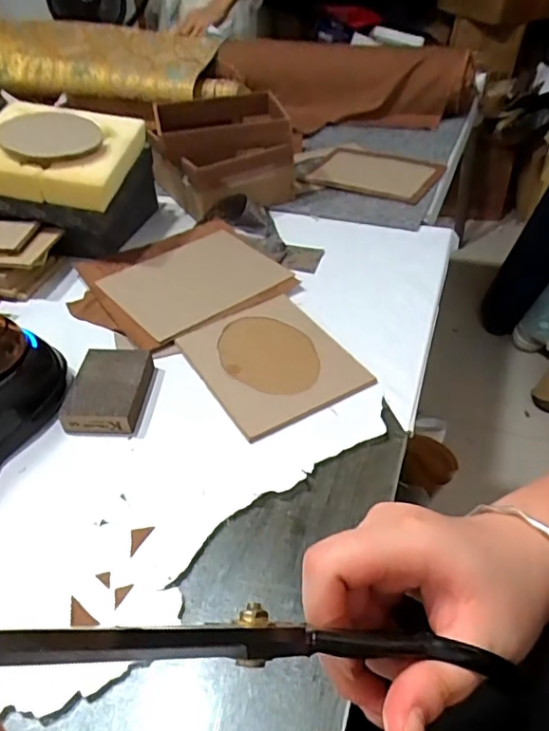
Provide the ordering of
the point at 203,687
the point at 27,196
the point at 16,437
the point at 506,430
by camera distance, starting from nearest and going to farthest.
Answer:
the point at 203,687 < the point at 16,437 < the point at 27,196 < the point at 506,430

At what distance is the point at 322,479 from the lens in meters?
0.483

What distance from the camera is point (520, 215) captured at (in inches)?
89.42

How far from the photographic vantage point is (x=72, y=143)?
0.707 m

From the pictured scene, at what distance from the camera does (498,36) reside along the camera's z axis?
1989 millimetres

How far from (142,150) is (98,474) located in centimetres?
50.2

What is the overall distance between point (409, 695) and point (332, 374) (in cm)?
38.7

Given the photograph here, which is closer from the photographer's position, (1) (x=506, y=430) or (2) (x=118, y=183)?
(2) (x=118, y=183)

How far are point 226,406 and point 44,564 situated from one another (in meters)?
0.214

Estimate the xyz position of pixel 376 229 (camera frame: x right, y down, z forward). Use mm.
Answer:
(154, -205, 828)

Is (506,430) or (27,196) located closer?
(27,196)

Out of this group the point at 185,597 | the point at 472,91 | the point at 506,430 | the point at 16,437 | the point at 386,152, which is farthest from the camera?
the point at 506,430

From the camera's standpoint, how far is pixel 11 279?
0.697 metres

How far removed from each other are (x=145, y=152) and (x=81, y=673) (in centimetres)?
67.7

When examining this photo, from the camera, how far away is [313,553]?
0.777ft

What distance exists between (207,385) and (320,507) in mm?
183

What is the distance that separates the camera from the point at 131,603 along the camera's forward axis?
0.406 meters

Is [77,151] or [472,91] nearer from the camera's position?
[77,151]

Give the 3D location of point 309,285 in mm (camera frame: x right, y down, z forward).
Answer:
(45, -104, 712)

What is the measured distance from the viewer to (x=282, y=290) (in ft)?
2.299

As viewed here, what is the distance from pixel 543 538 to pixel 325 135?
3.233ft

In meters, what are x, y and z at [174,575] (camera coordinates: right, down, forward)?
(-0.076, 0.161, 0.420)

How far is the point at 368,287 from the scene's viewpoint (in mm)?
708
